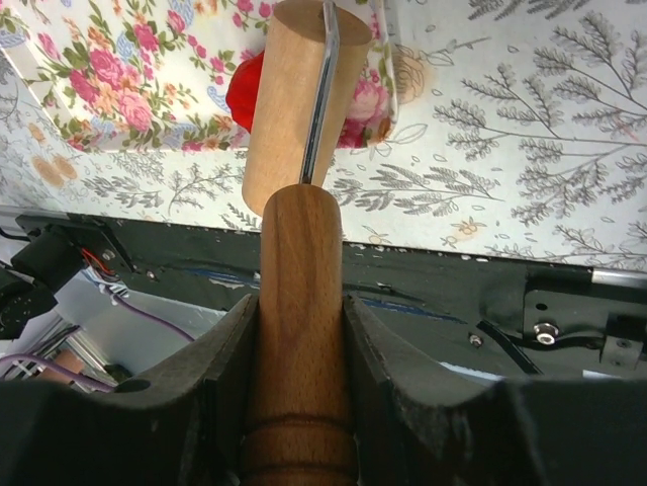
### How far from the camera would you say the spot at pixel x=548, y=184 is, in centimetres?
22.3 cm

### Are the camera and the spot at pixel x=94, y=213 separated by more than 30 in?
Nope

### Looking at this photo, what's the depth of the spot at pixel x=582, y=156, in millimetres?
206 mm

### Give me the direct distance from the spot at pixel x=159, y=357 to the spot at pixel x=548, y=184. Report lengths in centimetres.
65.3 cm

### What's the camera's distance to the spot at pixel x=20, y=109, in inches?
15.3 in

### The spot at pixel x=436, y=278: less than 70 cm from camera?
Yep

